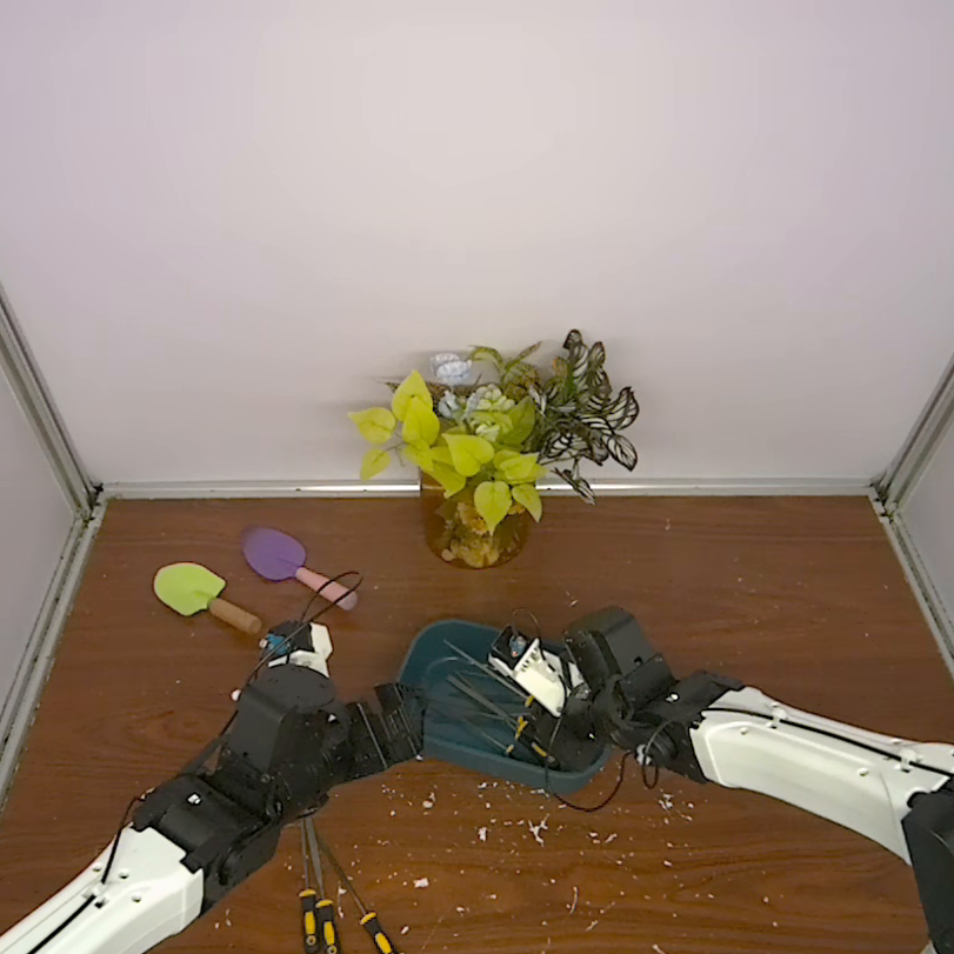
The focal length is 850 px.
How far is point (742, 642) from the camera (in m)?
1.080
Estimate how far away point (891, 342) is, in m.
1.081
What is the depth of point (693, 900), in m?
0.866
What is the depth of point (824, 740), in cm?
56.4
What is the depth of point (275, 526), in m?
1.188
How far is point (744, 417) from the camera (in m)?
1.163
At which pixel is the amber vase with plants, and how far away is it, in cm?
(488, 427), 103.8 cm
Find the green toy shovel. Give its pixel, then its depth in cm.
(192, 591), 112.6 cm
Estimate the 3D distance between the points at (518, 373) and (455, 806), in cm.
52.8
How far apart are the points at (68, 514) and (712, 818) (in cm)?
98.1
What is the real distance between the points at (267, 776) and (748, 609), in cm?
73.4
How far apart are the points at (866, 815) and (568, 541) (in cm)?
67.7
